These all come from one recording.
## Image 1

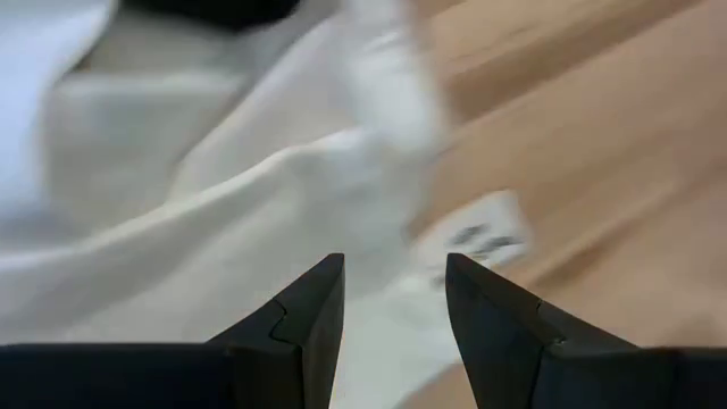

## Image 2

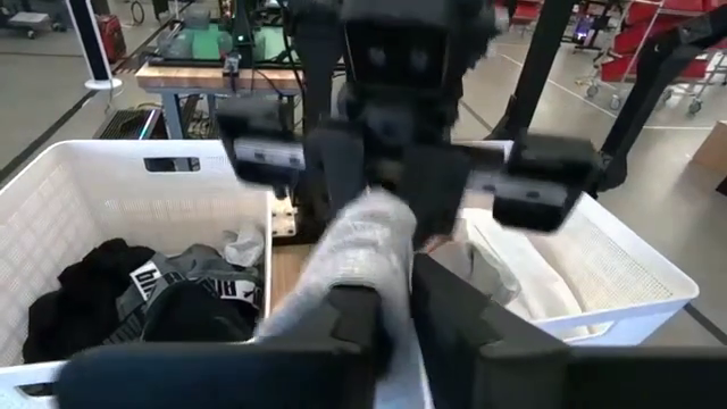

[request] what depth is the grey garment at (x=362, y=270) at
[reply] 0.088 m.
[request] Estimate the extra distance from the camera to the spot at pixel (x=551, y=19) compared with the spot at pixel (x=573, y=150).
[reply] 0.395 m.
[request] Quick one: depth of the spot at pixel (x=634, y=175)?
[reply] 3.114 m.
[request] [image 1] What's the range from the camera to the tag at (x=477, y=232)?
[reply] 0.164 m.
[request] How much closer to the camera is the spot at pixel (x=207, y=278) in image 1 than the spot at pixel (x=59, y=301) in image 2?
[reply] 0.304 m.
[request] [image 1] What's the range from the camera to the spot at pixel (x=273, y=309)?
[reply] 0.069 m.
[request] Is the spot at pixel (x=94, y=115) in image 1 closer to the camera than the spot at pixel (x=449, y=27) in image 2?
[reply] Yes.
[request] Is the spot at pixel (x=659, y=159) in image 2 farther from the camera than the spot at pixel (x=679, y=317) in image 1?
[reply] Yes.
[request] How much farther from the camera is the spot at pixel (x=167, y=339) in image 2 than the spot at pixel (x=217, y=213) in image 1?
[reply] 0.244 m.
